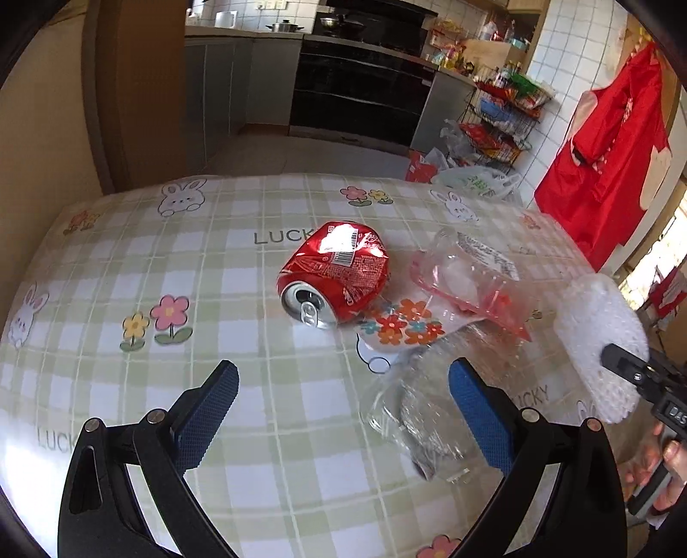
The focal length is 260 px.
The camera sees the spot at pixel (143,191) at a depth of 311 millimetres.
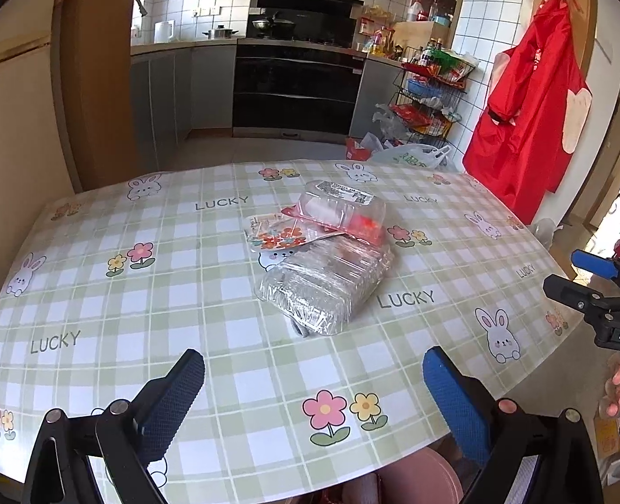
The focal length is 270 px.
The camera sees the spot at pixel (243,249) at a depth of 368 millimetres.
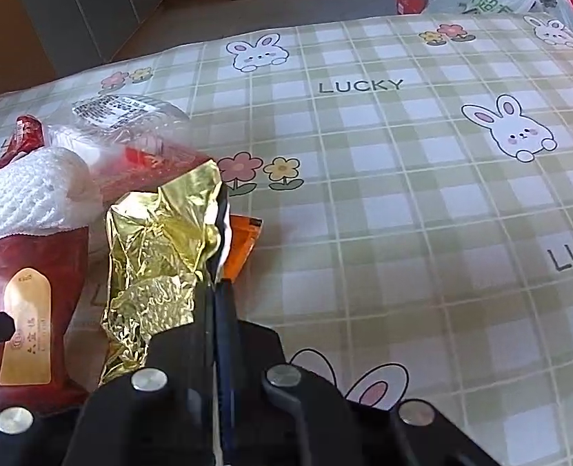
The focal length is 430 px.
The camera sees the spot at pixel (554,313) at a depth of 249 millimetres.
